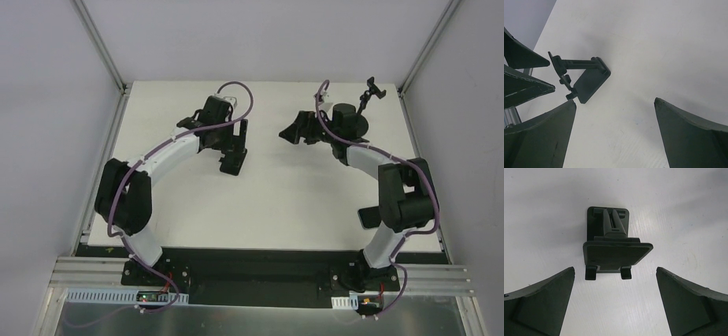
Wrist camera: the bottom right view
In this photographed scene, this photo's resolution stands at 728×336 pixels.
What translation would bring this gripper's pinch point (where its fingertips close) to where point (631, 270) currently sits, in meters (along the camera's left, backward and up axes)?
(-0.030, -0.116, -0.015)

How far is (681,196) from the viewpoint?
247 millimetres

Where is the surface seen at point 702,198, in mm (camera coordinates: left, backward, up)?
(-160, -254, 104)

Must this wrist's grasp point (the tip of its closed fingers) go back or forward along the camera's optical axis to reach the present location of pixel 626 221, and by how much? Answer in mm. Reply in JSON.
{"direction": "forward", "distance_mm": 88}

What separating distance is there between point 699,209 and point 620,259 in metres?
0.202

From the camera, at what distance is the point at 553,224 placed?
0.732ft

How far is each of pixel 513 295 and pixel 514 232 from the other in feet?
0.618

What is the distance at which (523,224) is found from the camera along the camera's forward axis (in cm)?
21.6

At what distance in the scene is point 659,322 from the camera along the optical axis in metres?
0.306

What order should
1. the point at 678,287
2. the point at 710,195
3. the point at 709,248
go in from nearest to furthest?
the point at 678,287, the point at 710,195, the point at 709,248

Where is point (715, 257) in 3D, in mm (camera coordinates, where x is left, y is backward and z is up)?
(-208, -288, -7)

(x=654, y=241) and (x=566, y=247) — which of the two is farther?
(x=654, y=241)

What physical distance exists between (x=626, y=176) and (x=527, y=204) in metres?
0.165

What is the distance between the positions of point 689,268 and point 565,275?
0.839ft

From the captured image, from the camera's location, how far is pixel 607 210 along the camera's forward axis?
21.3 cm

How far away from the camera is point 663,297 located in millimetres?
127

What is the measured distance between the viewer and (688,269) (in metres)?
0.286

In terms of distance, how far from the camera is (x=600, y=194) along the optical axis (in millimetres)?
224

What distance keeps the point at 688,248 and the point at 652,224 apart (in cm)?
9.2

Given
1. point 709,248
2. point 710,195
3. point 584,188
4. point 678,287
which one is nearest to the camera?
point 678,287

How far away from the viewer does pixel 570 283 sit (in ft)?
0.448

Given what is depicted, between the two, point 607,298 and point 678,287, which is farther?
point 607,298

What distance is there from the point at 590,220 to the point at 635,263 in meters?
0.109

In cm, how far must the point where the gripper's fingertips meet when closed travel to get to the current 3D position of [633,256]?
2.5

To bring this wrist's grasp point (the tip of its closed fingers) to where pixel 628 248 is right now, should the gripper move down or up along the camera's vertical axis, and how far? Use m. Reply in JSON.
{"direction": "up", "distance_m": 0.022}

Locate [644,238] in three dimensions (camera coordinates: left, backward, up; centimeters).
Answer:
(-5.0, -25.4, 2.8)

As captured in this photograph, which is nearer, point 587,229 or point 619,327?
point 587,229
